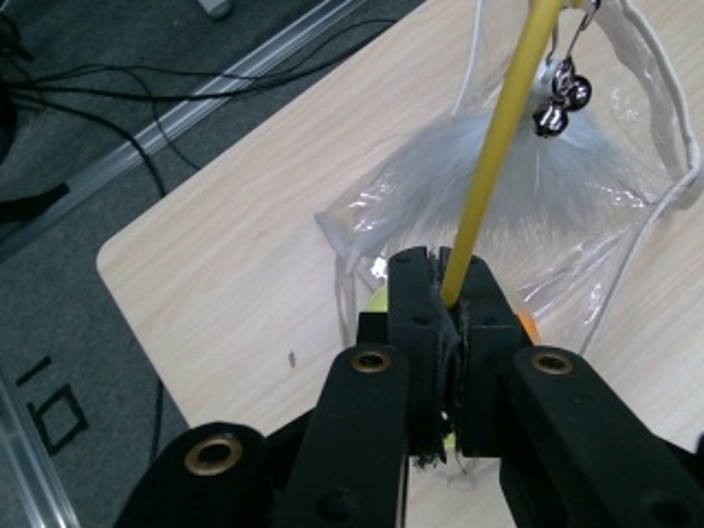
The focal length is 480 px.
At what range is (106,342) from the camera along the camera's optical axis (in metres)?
1.192

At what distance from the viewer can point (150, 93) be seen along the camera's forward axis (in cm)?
134.6

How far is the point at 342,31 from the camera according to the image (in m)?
1.272

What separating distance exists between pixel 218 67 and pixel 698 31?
1165mm

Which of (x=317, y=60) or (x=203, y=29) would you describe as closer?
(x=317, y=60)

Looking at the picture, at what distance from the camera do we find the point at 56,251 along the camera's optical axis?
1285 mm

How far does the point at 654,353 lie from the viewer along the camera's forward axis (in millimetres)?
383

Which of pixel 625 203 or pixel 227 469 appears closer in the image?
pixel 227 469

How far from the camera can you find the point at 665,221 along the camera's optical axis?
0.407 m

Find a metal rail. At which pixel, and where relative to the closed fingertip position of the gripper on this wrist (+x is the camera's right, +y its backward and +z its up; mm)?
(177, 122), offset (-479, -1195, 385)

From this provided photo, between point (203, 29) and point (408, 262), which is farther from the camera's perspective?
point (203, 29)

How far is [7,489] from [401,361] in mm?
1425

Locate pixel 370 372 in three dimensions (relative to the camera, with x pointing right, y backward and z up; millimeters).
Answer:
(3, -72, -17)

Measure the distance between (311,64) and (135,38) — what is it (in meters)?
0.538

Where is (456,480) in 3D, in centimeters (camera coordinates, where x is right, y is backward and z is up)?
(8.8, -39.2, -18.1)

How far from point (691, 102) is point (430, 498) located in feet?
1.437

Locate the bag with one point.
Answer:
(641, 100)

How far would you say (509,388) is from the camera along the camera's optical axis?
73 millimetres

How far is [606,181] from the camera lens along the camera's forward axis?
42.2cm
